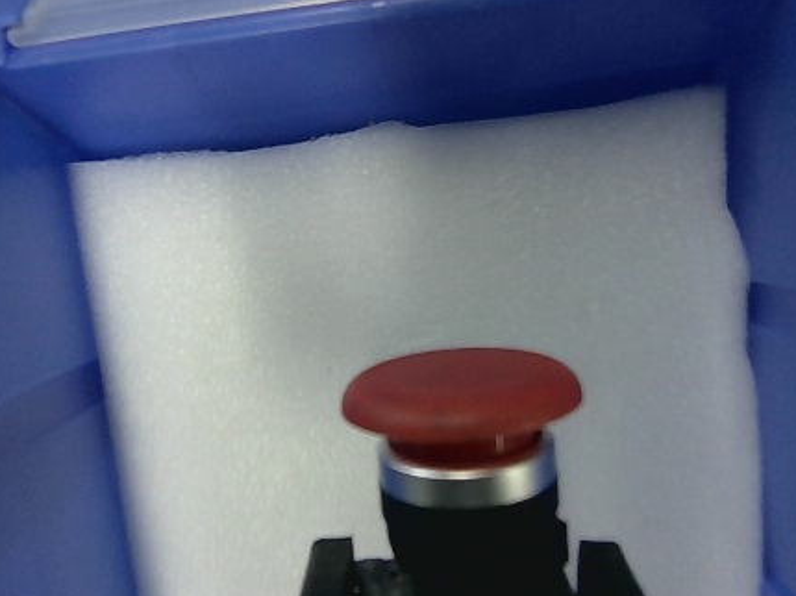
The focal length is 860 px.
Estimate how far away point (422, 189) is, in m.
0.22
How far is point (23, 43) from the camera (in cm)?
18.6
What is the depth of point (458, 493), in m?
0.13
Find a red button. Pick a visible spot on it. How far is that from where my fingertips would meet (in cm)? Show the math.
Where the fingertips would meet: at (476, 588), depth ~ 16.0 cm
Red button: at (461, 408), depth ~ 12.8 cm
Ahead = object depth - fingertip depth = 12.8 - 16.0 = -3.2 cm
Right of the fingertips ~ -0.5 cm
Down from the fingertips ~ -3.8 cm
Total distance = sqrt(ahead**2 + right**2 + down**2) = sqrt((-3.2)**2 + (-0.5)**2 + (-3.8)**2) = 5.0 cm
